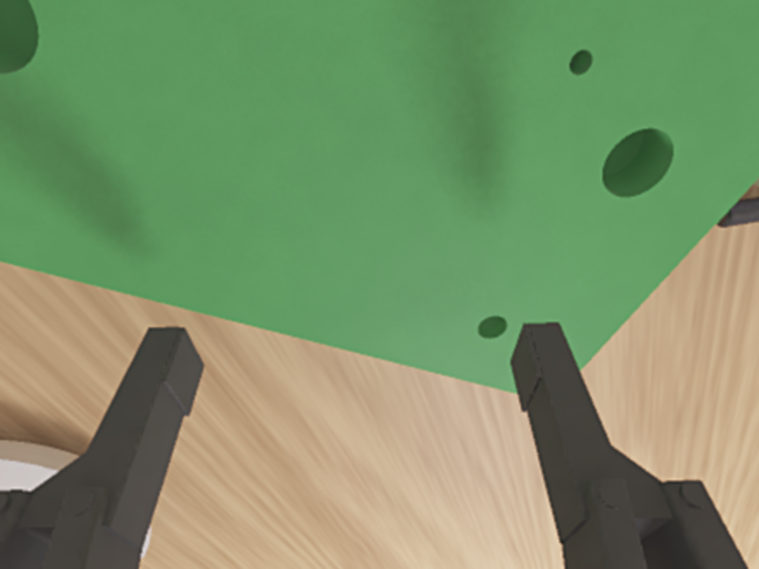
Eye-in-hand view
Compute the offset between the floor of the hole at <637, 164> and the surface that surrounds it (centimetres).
1.5 cm

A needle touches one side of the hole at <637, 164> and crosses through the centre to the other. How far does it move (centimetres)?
1.9 cm

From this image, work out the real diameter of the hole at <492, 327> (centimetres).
1.0 cm

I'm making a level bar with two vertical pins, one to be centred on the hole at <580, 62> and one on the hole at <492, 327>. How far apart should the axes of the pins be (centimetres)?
7.9 cm

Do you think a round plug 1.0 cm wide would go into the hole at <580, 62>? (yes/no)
No

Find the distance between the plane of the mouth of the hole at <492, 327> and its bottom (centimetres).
0.5 cm

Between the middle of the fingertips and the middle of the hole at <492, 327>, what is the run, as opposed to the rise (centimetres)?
4.8 cm

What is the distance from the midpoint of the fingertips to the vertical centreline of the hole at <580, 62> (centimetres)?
8.2 cm

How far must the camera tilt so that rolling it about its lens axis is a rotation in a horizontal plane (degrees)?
35 deg

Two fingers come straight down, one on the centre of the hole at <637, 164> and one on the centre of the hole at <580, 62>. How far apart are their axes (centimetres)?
3.3 cm

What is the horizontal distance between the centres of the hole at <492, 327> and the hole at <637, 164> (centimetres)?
6.3 cm

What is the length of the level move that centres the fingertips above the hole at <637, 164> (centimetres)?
8.5 cm

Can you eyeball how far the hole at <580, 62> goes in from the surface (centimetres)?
0.7 cm

